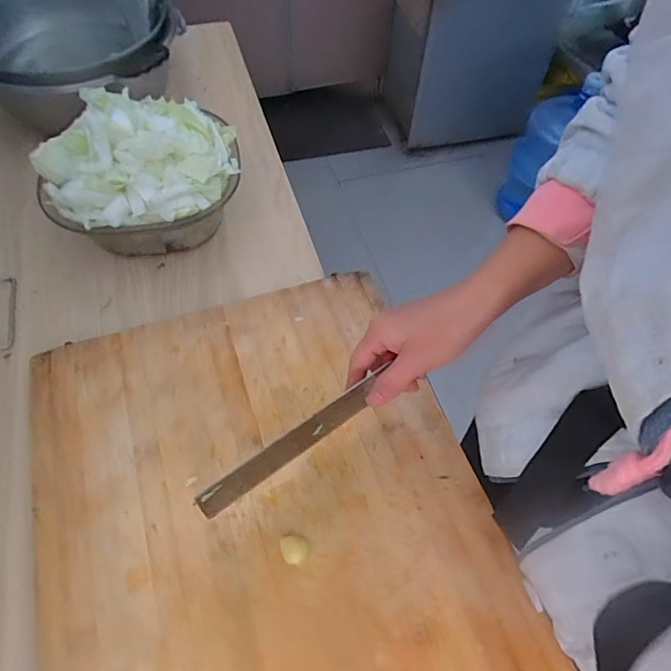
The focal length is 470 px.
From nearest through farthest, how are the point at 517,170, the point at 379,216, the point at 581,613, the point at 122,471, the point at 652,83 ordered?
the point at 652,83 → the point at 581,613 → the point at 122,471 → the point at 517,170 → the point at 379,216

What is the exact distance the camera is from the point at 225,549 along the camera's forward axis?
14.79 inches

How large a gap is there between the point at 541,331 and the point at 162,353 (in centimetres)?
34.9

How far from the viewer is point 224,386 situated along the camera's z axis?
45.4 cm

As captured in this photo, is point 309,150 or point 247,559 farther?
point 309,150

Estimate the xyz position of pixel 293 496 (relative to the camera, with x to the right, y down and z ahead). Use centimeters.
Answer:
(-3.6, 13.8, 40.1)

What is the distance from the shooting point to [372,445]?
42.8 cm

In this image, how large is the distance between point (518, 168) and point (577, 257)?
1226mm

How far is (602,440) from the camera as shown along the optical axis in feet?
0.98

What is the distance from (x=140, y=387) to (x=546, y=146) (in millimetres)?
1342

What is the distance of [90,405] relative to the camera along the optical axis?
0.44 meters

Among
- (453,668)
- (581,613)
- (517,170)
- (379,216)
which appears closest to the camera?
(581,613)

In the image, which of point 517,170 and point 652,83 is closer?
point 652,83

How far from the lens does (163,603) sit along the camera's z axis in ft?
1.17

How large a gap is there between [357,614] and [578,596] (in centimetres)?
15.8

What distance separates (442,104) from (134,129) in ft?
4.58

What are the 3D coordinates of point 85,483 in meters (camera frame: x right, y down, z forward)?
(-0.215, 0.127, 0.404)

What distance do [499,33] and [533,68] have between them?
242mm

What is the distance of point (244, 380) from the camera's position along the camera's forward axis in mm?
460

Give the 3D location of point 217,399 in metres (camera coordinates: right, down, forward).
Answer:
(-0.112, 0.061, 0.446)

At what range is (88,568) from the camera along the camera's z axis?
1.208ft

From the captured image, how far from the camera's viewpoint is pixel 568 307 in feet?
1.16

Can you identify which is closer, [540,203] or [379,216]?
[540,203]
